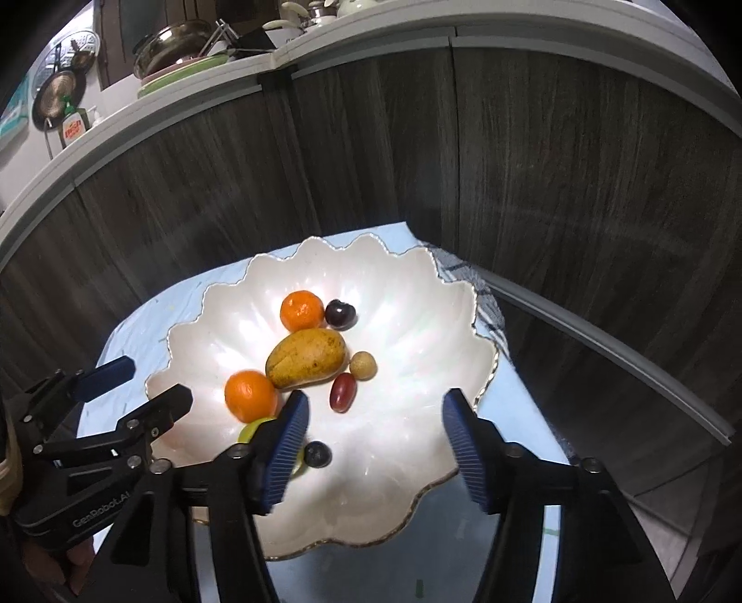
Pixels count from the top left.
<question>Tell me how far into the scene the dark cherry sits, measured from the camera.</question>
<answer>269 millimetres</answer>
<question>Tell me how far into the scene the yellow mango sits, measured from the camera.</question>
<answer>223 millimetres</answer>
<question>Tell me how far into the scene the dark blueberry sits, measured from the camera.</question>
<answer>187 millimetres</answer>
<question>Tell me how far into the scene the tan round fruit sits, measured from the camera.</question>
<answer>227 millimetres</answer>
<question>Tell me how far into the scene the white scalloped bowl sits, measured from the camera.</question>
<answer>250 millimetres</answer>
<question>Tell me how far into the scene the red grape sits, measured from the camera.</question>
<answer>217 millimetres</answer>
